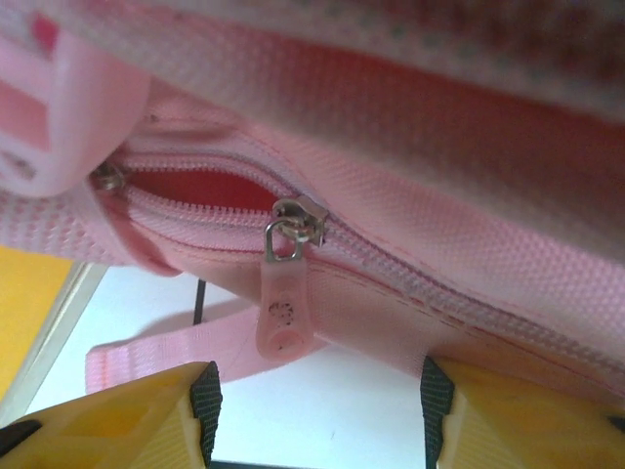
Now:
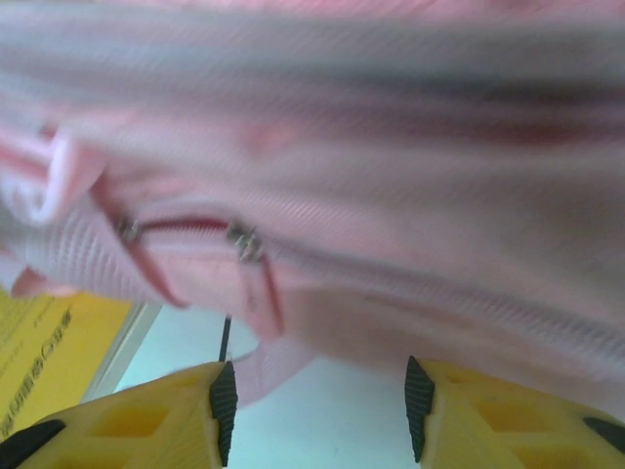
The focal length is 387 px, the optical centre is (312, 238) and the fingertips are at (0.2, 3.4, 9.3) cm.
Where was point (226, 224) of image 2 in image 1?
[276, 198]
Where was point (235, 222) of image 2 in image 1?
[295, 201]
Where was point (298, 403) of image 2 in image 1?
[295, 381]
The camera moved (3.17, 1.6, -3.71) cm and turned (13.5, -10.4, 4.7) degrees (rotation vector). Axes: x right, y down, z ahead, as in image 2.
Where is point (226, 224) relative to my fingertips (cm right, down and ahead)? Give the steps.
Same point in image 1: (276, 198)
Lens distortion: small
Corrected for the turn = (276, 198) rotated by (-13.5, 10.4, -4.7) degrees = (347, 290)
Disparity in x = 347 - 226 = 121 px
Pixels from centre = 347 - 312 = 35 px
Depth = (focal length × move right - pixels from centre × move ahead) / disparity = (387 × 3.17 - 35 × (-3.71)) / 121 = (1226.79 - (-129.85)) / 121 = 1356.64 / 121 = 11.2 cm
Right of the camera = (x - centre x) × depth / focal length = (226 - 312) × 11.2 / 387 = -2.5 cm
Down from the camera = (y - centre y) × depth / focal length = (224 - 238) × 11.2 / 387 = -0.4 cm
Offset = (right, down, depth) - fingertips = (-2.5, -0.4, 11.2) - (0.2, 3.4, 9.3) = (-2.7, -3.8, 1.9) cm
Between the fingers? no
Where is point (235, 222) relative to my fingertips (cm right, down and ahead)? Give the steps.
Same point in image 1: (295, 201)
Lens distortion: small
Corrected for the turn = (295, 201) rotated by (-13.5, 10.4, -4.7) degrees = (367, 291)
Disparity in x = 367 - 235 = 132 px
Pixels from centre = 367 - 312 = 55 px
Depth = (focal length × move right - pixels from centre × move ahead) / disparity = (387 × 3.17 - 55 × (-3.71)) / 132 = (1226.79 - (-204.05)) / 132 = 1430.84 / 132 = 10.8 cm
Right of the camera = (x - centre x) × depth / focal length = (235 - 312) × 10.8 / 387 = -2.1 cm
Down from the camera = (y - centre y) × depth / focal length = (222 - 238) × 10.8 / 387 = -0.4 cm
Offset = (right, down, depth) - fingertips = (-2.1, -0.4, 10.8) - (0.2, 3.4, 9.3) = (-2.3, -3.8, 1.5) cm
Between the fingers? no
